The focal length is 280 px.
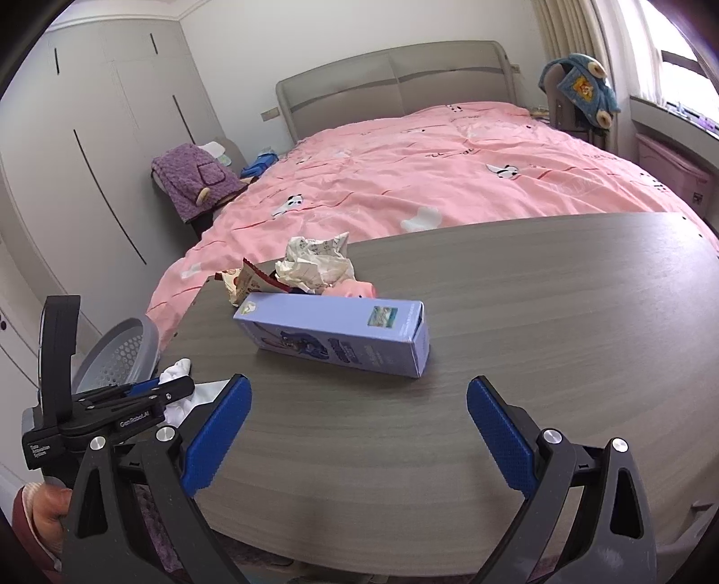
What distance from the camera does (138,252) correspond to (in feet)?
3.844

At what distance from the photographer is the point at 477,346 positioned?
0.590ft

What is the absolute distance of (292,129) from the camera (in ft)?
6.171

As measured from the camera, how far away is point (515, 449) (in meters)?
0.067

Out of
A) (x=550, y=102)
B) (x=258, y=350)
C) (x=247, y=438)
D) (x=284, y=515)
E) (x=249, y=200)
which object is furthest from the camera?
(x=550, y=102)

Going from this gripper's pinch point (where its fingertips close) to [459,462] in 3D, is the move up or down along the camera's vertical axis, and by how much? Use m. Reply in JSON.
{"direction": "down", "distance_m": 0.054}

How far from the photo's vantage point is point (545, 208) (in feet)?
1.258

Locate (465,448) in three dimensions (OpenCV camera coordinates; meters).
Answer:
(0.060, 0.084, 0.134)

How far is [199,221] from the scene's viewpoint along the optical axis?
1.340 m

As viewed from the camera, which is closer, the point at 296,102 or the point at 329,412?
the point at 329,412

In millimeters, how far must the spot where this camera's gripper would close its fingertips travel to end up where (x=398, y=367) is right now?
50

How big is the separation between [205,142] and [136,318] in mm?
2206

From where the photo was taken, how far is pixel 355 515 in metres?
0.121

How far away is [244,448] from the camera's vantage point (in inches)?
6.67

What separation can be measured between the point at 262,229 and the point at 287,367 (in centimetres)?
51.8

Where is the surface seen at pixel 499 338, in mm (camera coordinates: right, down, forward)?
(100, 26, 178)

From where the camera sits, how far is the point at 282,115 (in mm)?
1923

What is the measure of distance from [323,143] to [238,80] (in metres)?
1.310

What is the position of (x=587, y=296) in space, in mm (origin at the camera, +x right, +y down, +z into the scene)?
(189, -4, 172)

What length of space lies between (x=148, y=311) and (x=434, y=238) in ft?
2.602

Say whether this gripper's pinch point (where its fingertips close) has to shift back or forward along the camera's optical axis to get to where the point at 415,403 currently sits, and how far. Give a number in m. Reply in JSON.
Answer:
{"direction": "forward", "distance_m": 0.036}

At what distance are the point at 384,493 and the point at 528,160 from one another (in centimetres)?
71.1

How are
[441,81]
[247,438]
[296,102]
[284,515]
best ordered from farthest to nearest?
[296,102], [441,81], [247,438], [284,515]

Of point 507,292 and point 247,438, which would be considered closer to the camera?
point 247,438

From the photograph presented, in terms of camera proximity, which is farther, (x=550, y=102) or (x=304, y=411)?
(x=550, y=102)

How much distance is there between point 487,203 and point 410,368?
379 millimetres

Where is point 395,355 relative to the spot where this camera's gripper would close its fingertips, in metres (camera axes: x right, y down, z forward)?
(0.021, -0.004, 0.035)
